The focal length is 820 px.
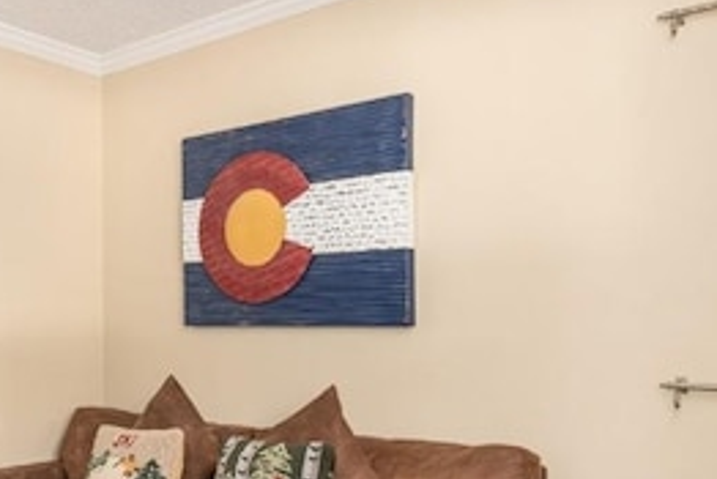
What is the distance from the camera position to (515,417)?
2.81 metres

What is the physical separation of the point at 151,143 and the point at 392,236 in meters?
1.42

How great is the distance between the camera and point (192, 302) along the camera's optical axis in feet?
11.7

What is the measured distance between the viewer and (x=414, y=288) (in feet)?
9.96

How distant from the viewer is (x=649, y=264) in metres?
2.66

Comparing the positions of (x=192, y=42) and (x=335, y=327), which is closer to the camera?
(x=335, y=327)

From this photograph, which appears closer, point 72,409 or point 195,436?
point 195,436

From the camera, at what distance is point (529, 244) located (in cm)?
285

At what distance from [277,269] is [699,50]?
1.57m

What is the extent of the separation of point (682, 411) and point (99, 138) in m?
2.86

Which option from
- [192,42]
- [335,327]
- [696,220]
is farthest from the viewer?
[192,42]

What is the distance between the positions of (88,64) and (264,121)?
1147mm

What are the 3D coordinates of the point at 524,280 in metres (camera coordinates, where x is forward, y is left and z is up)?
(2.84, -0.51, -0.15)

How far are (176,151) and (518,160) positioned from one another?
1.60 meters

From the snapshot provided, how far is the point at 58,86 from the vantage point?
3858mm

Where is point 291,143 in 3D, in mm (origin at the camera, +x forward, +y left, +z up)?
(3331, 285, 371)

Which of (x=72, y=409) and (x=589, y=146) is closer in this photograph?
(x=589, y=146)

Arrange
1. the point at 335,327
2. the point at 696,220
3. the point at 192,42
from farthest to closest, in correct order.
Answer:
the point at 192,42 → the point at 335,327 → the point at 696,220

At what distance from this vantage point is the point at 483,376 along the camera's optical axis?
2882 mm

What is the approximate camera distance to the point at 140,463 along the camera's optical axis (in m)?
2.91

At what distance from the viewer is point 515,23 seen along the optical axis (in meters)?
2.96

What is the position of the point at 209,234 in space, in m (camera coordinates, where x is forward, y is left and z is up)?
(3.53, 0.66, 0.02)

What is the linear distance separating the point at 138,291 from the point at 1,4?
1387 millimetres
